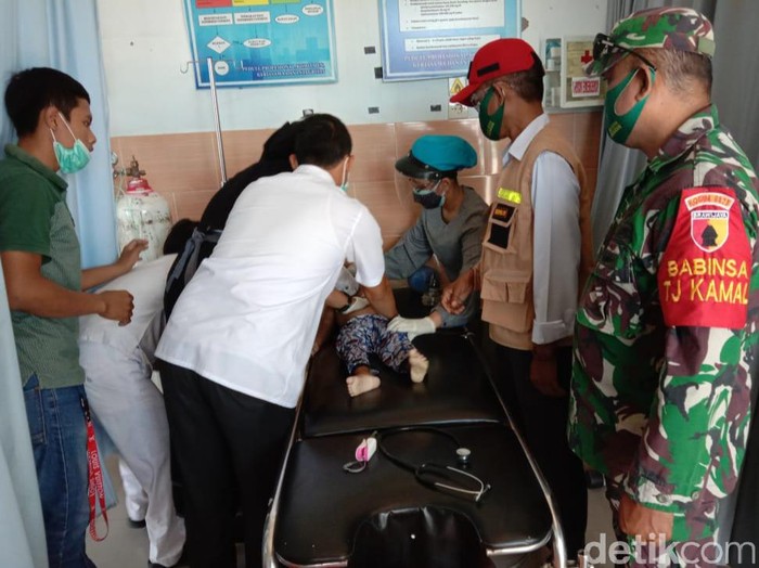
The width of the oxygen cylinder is 0.23 metres.
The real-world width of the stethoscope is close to 0.15 metres.
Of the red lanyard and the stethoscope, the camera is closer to the stethoscope.
